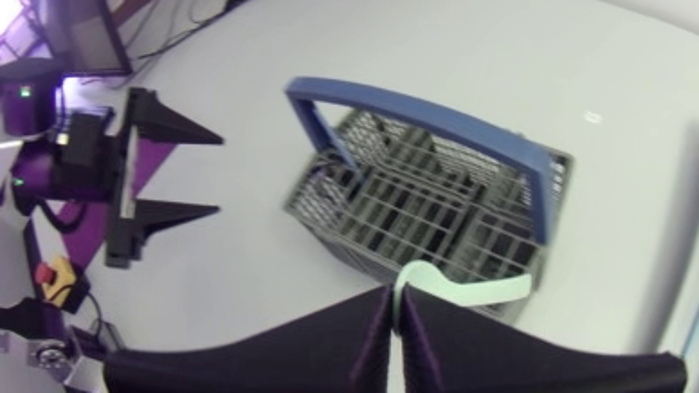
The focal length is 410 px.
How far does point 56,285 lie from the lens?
55.4cm

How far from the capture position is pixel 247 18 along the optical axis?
86.1 cm

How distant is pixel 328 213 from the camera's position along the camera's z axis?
35.6 cm

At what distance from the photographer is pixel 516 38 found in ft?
1.789

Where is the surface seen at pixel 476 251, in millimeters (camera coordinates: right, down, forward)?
(92, 41, 287)

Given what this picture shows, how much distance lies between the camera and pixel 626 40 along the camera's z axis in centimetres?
47.2

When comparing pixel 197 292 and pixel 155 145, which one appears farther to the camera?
pixel 155 145

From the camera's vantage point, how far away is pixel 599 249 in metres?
0.358

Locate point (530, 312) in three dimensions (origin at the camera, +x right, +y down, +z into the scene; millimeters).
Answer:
(171, 114, 356)

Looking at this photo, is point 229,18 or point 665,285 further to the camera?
point 229,18

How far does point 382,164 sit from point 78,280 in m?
0.572

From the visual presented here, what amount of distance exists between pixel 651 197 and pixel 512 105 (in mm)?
212

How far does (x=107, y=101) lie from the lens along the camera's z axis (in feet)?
3.073

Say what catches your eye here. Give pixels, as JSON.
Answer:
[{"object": "pale green utensil", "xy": [463, 283]}]

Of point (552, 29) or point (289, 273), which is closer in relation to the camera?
point (289, 273)

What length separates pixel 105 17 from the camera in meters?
0.731

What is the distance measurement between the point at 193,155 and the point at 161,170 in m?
0.076

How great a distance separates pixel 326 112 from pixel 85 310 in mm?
533
